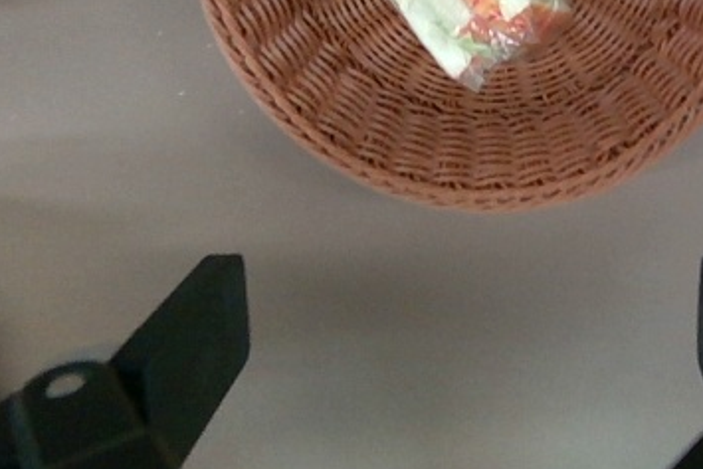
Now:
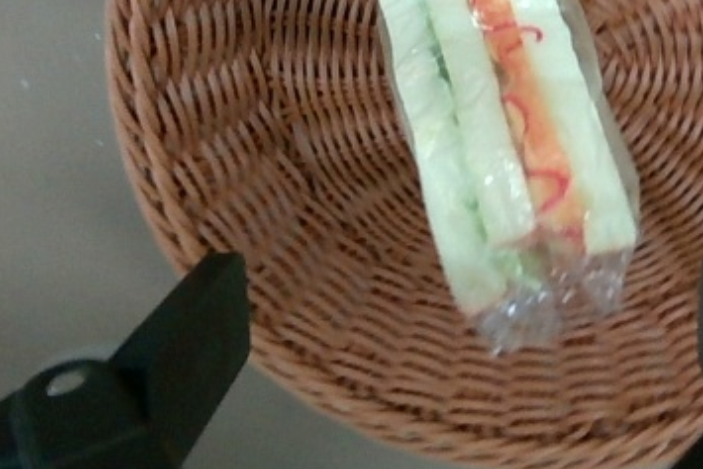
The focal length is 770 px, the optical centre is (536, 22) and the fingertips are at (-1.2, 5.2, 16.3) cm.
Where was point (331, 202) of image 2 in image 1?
[395, 86]
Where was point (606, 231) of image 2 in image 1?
[511, 4]
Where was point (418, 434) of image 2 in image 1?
[503, 197]
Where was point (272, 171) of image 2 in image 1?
[349, 81]
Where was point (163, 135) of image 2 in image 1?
[272, 78]
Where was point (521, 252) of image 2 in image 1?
[471, 34]
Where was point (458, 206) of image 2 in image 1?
[431, 26]
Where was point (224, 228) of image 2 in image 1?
[333, 121]
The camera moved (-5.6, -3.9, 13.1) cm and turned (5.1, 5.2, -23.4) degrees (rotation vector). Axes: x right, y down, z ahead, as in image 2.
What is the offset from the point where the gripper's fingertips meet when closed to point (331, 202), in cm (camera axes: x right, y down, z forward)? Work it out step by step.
Match in image 1: (395, 86)
Lens distortion: small
With the camera's turn undone = (395, 86) rotated by (-5.1, -5.2, 23.4) degrees = (293, 78)
Disparity in y = 78 - 202 = -124 px
Pixels from centre = 78 - 22 = 56 px
Depth = (focal length × move down - pixels from centre × move ahead) / disparity = (770 × (-3.9) - 56 × 13.1) / (-124) = (-3003 - 733.6) / (-124) = -3736.6 / (-124) = 30.1 cm
Right of the camera = (x - centre x) × depth / focal length = (331 - 536) × 30.1 / 770 = -8.0 cm
Down from the camera = (y - centre y) × depth / focal length = (202 - 22) × 30.1 / 770 = 7.0 cm
From the fingertips = (right, down, depth) - fingertips = (-8.0, 7.0, 30.1) - (-1.2, 5.2, 16.3) = (-6.8, 1.8, 13.8) cm
Would closing now pinch that exact spot? no
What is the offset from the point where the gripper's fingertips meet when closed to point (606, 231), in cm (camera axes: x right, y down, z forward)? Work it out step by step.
Match in image 1: (511, 4)
Lens distortion: small
With the camera's turn undone = (511, 4) rotated by (-5.1, -5.2, 23.4) degrees = (438, 48)
Disparity in y = 48 - 231 = -183 px
Pixels from centre = 48 - 22 = 26 px
Depth = (focal length × move down - pixels from centre × move ahead) / disparity = (770 × (-3.9) - 26 × 13.1) / (-183) = (-3003 - 340.6) / (-183) = -3343.6 / (-183) = 18.3 cm
Right of the camera = (x - centre x) × depth / focal length = (606 - 536) × 18.3 / 770 = 1.7 cm
Down from the camera = (y - centre y) × depth / focal length = (231 - 22) × 18.3 / 770 = 5.0 cm
From the fingertips = (right, down, depth) - fingertips = (1.7, 5.0, 18.3) - (-1.2, 5.2, 16.3) = (2.9, -0.2, 2.0) cm
Would closing now pinch that exact spot? no
